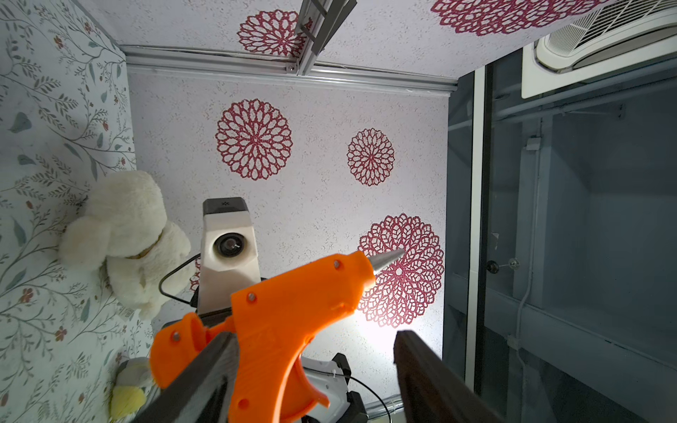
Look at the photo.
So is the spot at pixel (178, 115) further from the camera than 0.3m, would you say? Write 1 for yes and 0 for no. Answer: 1
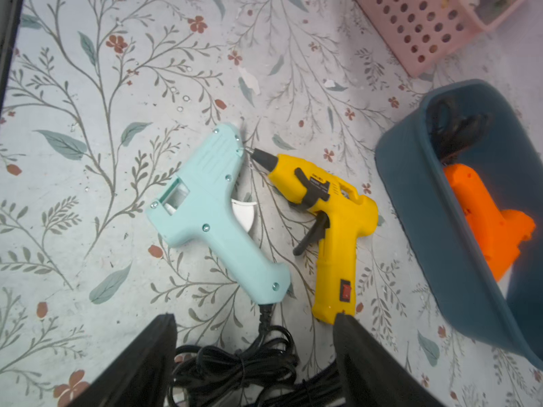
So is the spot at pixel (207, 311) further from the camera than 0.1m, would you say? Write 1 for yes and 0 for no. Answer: 1
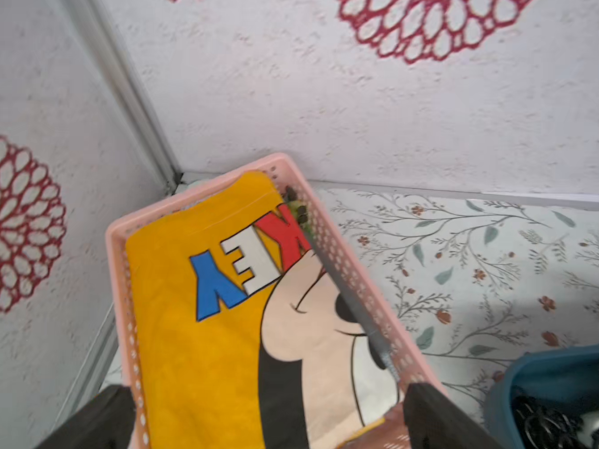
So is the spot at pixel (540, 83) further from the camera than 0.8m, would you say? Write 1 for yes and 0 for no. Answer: 0
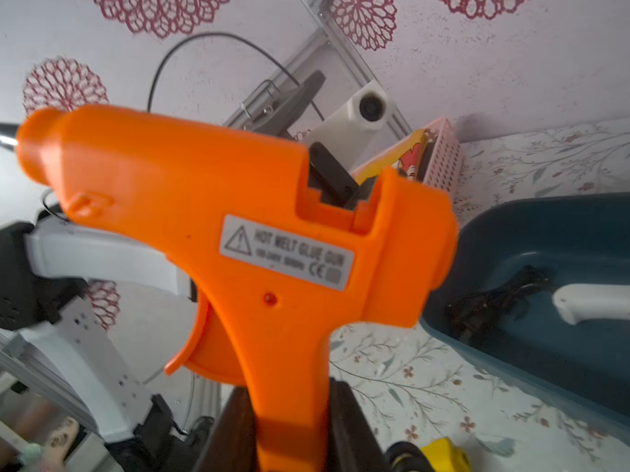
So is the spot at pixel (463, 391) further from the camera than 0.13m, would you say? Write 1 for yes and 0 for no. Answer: 1
